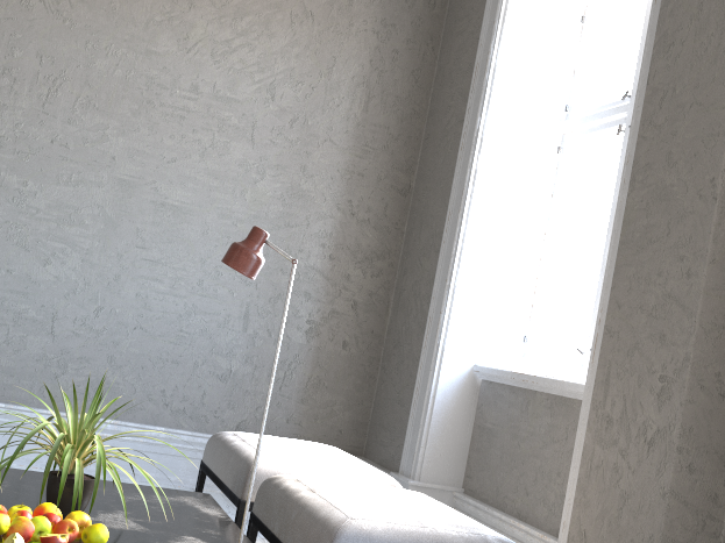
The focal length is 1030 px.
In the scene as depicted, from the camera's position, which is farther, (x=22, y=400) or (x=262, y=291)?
(x=262, y=291)

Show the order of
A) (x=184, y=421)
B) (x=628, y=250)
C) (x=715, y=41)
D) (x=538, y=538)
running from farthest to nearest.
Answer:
(x=184, y=421) > (x=538, y=538) > (x=628, y=250) > (x=715, y=41)

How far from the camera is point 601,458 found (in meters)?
3.04

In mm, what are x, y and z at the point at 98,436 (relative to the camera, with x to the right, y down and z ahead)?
(-693, 434, 2726)

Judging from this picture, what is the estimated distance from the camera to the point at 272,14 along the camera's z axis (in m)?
5.52

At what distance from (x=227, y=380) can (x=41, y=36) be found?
1.96 m

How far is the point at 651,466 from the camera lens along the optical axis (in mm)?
2799

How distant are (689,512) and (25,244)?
3.57 metres

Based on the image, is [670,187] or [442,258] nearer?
[670,187]

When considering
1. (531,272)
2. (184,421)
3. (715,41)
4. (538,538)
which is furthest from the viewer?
(184,421)

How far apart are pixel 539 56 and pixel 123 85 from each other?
209 centimetres

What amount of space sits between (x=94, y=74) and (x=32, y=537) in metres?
3.29

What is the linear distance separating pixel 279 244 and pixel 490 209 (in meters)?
1.21

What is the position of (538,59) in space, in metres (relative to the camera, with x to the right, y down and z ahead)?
(0.86, -1.03, 5.03)

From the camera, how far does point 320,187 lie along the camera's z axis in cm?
558

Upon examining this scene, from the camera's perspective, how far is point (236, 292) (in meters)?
5.44

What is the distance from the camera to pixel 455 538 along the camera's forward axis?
8.50 feet

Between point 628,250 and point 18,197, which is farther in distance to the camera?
point 18,197

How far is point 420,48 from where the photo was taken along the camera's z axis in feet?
18.9

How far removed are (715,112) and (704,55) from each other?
0.21m

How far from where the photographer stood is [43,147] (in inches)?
203

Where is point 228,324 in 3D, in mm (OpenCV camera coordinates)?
(-700, 281, 5425)

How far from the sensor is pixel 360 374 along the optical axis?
222 inches
